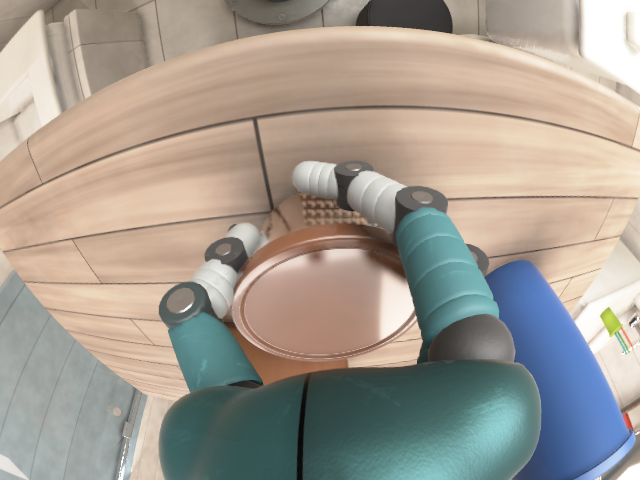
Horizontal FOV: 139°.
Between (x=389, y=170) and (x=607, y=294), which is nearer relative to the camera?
(x=389, y=170)

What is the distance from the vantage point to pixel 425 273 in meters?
0.059

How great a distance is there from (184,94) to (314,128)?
7.4cm

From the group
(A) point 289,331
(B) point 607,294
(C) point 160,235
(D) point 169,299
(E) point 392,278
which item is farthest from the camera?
(B) point 607,294

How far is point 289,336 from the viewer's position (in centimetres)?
14.1

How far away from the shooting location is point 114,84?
10.6 centimetres

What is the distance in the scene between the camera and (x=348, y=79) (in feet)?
0.377

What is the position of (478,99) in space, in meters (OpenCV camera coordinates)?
(0.091, -0.080, 0.117)

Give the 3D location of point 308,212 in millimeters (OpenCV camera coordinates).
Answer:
(-5, -13, 125)

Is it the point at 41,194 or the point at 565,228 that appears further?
the point at 565,228

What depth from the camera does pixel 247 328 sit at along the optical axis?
0.432 ft

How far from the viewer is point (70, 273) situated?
0.654 ft

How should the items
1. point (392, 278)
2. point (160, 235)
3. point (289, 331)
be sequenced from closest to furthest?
1. point (392, 278)
2. point (289, 331)
3. point (160, 235)

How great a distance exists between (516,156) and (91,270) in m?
0.378

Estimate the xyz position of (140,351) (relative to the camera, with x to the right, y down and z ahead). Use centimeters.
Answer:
(-26.2, 16.3, 30.0)

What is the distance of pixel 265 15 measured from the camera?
2.415 feet

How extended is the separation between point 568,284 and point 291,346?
1.171 ft

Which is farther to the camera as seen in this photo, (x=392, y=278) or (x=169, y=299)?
(x=392, y=278)

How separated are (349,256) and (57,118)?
22.2 cm

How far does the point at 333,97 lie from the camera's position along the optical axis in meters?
0.121

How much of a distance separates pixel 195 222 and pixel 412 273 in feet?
0.495

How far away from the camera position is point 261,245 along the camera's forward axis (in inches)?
4.89

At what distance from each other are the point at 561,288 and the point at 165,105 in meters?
0.443
